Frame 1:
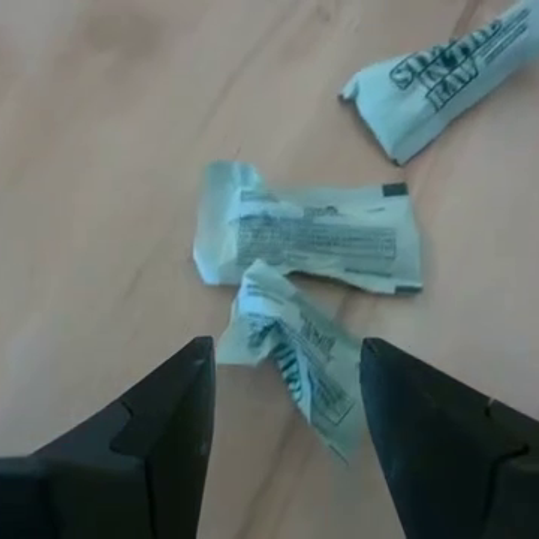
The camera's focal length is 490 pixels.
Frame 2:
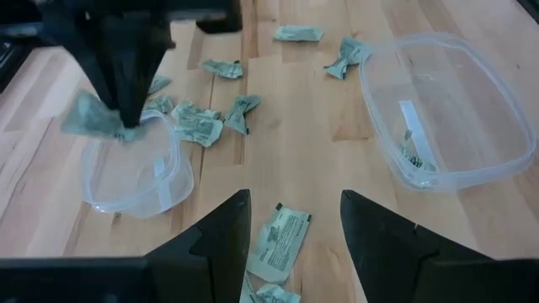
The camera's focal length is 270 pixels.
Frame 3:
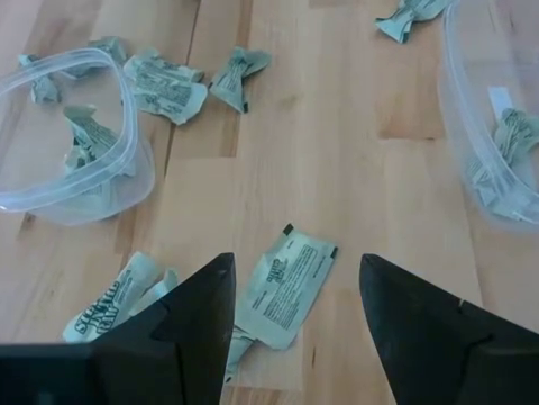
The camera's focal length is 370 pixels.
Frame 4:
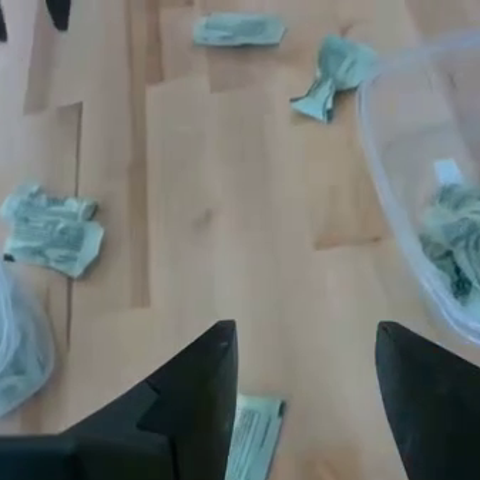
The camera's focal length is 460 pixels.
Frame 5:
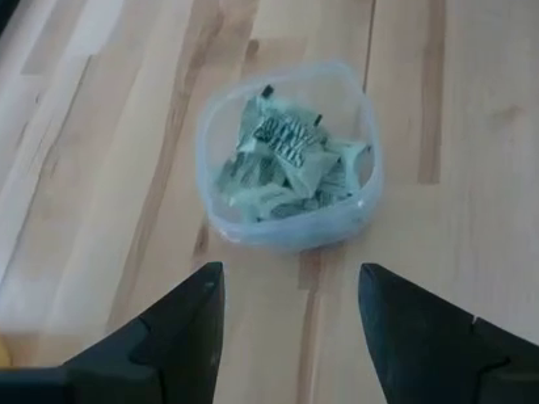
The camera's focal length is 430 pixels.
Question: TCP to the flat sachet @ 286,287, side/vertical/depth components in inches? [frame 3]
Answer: Left by 0.0 inches / down by 1.9 inches / forward by 2.5 inches.

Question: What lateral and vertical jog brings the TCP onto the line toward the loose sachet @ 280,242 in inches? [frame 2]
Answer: Left by 0.1 inches / down by 3.4 inches.

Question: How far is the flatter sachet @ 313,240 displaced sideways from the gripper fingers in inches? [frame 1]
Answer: Right by 0.3 inches.

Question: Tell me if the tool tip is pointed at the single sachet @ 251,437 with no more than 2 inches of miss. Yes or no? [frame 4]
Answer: No.

